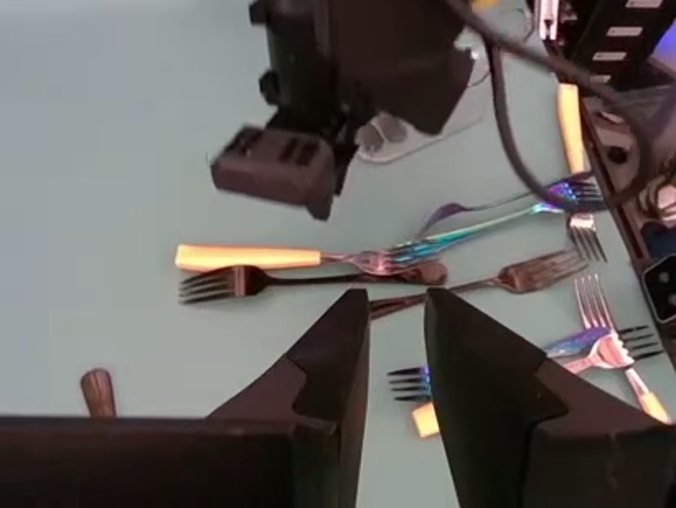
1. After trading the spots of the orange handle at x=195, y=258 and the slim dark-handled fork at x=535, y=274, which way would the slim dark-handled fork at x=535, y=274 have moved in the picture, left or right?
left
2. If the picture were rotated 270 degrees clockwise, would the orange handle appear above or below the slim dark-handled fork at x=535, y=274?
below
